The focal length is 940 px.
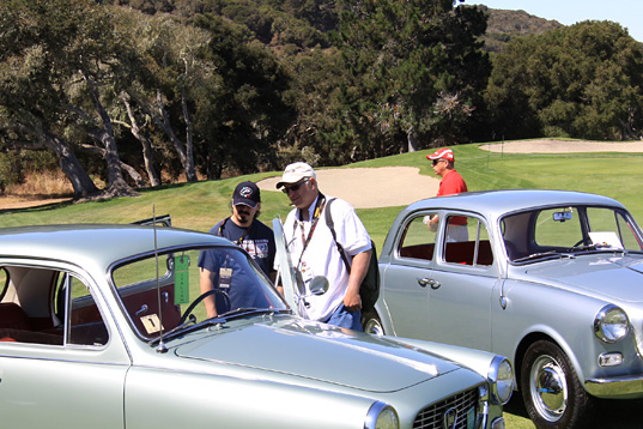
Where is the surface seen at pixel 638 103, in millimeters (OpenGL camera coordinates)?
(23711, 8232, -73150)

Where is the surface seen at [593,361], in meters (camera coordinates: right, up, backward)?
(1.89, -1.03, -6.66)

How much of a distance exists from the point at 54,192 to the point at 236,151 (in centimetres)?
1157

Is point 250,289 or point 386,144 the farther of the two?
point 386,144

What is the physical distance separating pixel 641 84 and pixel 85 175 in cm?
4804

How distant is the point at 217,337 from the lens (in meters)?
4.69

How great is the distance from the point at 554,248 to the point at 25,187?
5379cm

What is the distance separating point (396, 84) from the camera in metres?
59.7

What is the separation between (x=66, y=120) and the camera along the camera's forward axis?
1801 inches

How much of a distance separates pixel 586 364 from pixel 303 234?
7.16 feet

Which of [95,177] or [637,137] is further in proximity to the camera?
[637,137]

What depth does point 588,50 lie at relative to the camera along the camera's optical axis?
75840 millimetres

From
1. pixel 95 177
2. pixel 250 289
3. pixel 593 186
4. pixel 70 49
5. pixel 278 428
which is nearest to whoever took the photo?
pixel 278 428

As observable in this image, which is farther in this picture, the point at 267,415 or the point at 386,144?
the point at 386,144

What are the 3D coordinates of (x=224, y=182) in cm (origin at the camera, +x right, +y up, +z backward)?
(-387, 126, -3746)

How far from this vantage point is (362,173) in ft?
119

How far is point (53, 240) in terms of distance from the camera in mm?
4934

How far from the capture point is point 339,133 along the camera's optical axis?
205 feet

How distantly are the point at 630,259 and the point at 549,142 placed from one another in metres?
42.6

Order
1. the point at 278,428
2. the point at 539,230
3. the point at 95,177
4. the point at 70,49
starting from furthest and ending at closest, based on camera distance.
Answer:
the point at 95,177, the point at 70,49, the point at 539,230, the point at 278,428

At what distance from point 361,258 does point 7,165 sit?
180 ft

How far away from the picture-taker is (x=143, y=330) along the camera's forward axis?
4547 millimetres

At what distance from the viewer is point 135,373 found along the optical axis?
14.2ft
